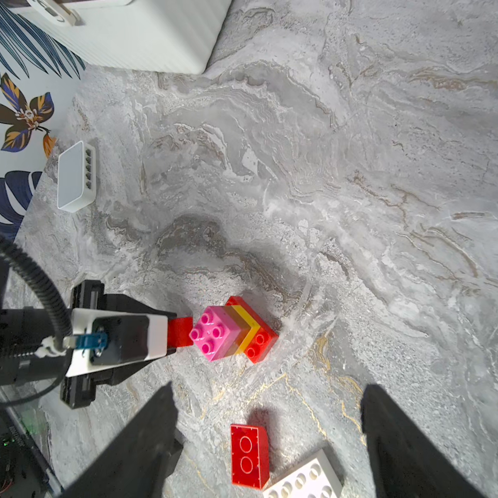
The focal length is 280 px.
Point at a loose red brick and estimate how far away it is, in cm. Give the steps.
Pixel: (249, 454)
Edges: (231, 457), (269, 456)
Span in the image = √((269 − 231)² + (457 − 456)²) = 38 px
True span ≈ 3.7 cm
Distance = focal length × true span / span in the image = 280 × 3.7 / 38 = 27.3 cm
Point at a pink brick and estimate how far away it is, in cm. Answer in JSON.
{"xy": [214, 332], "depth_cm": 23.8}
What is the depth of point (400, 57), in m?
0.29
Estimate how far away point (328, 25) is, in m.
0.34
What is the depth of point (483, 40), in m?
0.27
